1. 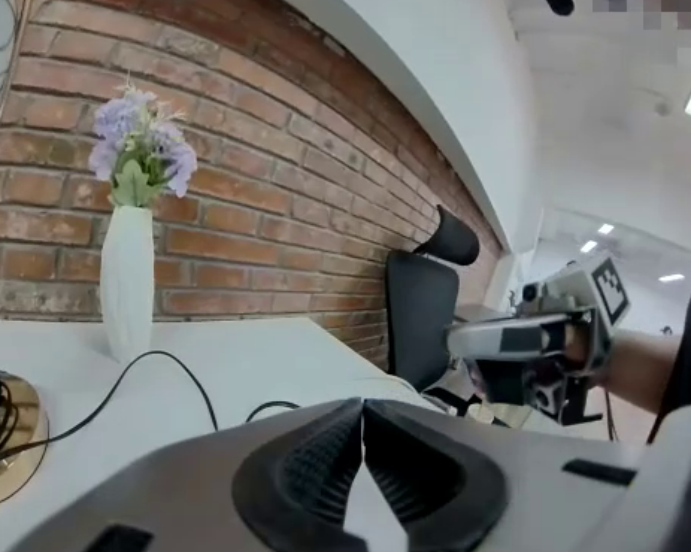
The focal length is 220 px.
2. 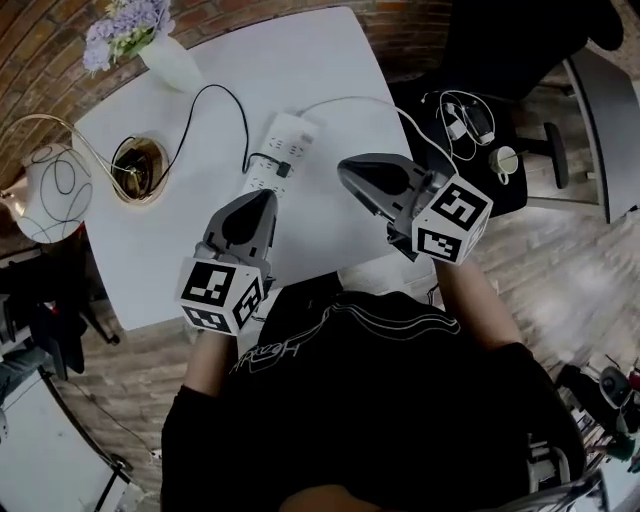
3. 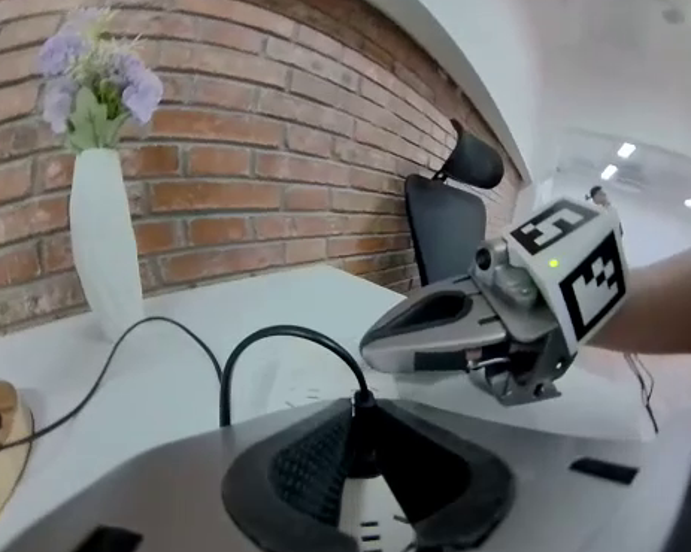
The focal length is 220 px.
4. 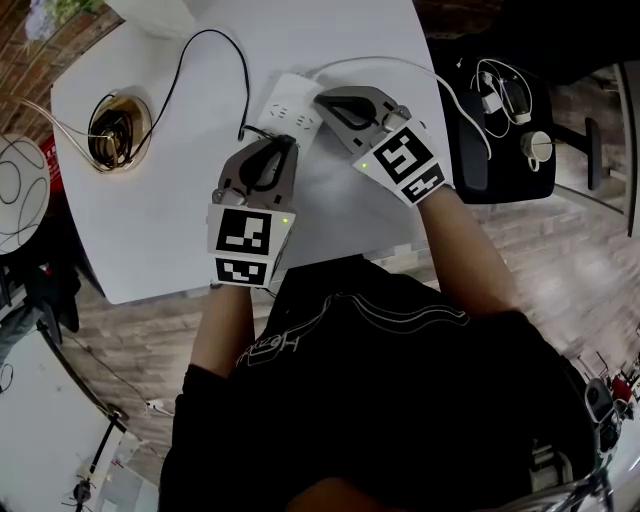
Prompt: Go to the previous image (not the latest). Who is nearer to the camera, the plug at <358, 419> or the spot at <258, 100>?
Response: plug at <358, 419>

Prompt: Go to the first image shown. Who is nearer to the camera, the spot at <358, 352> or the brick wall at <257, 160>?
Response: brick wall at <257, 160>

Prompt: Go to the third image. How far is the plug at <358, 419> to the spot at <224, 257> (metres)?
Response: 0.394

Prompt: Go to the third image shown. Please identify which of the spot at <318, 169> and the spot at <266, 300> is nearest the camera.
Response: spot at <266, 300>

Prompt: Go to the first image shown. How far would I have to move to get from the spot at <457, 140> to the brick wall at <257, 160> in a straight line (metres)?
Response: 0.650

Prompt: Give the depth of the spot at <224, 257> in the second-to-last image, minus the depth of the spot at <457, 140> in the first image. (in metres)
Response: -0.265

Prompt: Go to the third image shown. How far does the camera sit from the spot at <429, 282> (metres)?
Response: 0.592

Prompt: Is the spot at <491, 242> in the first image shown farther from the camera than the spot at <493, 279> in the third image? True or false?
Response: True

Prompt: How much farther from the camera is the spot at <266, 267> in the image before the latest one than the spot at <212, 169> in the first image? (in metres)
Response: 0.089

